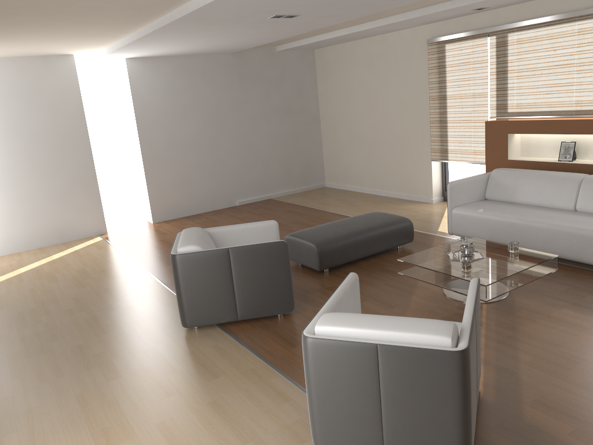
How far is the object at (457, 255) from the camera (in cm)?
431.7
